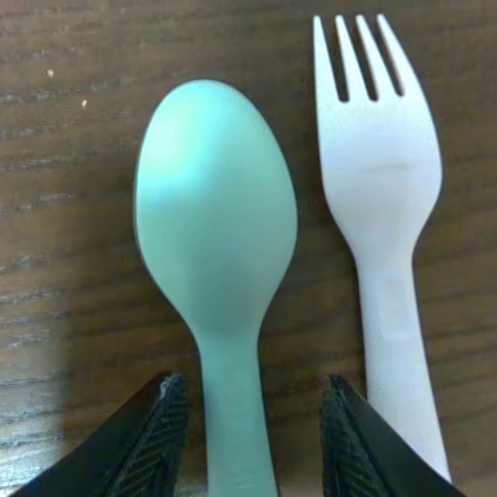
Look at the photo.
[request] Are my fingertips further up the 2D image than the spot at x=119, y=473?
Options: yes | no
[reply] yes
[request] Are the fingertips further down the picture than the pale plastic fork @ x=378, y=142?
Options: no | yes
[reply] yes
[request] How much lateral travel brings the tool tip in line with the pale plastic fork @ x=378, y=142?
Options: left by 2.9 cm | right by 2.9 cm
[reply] right by 2.9 cm
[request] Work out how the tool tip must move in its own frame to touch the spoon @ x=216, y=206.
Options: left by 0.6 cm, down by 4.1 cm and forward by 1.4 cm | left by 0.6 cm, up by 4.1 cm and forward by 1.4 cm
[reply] left by 0.6 cm, up by 4.1 cm and forward by 1.4 cm
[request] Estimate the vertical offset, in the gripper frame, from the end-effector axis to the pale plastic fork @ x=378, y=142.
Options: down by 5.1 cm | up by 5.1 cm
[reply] up by 5.1 cm
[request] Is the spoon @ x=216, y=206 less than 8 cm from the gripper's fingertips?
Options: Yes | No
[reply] Yes
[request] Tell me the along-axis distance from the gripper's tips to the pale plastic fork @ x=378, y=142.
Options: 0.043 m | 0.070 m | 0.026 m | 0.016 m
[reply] 0.026 m
